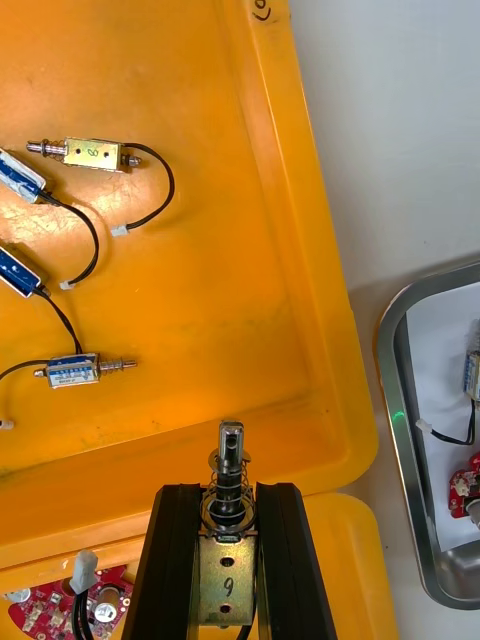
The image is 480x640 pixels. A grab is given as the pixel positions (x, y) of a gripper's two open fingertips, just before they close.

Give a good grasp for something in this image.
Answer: [[103, 121], [103, 192]]

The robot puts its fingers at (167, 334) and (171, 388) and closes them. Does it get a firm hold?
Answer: No

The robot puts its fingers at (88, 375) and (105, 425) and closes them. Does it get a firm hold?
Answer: No

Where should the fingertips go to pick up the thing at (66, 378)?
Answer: [[84, 337], [92, 391]]

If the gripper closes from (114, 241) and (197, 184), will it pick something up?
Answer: Yes

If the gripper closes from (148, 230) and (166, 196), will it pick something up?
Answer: No

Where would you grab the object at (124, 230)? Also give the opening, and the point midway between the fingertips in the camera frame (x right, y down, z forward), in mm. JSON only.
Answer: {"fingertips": [[140, 194], [172, 233]], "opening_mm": 27, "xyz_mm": [-41, -54, 220]}

